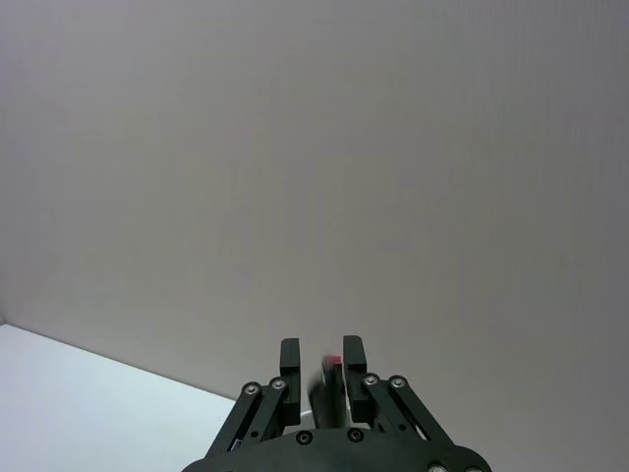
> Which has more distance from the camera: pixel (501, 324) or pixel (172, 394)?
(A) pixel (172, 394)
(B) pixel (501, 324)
(A)
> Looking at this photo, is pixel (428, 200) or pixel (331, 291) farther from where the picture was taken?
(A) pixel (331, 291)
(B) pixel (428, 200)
(A)
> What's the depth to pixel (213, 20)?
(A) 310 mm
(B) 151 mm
(A)
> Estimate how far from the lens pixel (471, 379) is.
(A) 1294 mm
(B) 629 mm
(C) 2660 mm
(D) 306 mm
(D)
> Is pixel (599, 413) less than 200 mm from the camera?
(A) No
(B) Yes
(A)
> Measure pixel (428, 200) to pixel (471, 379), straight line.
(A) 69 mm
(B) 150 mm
(B)
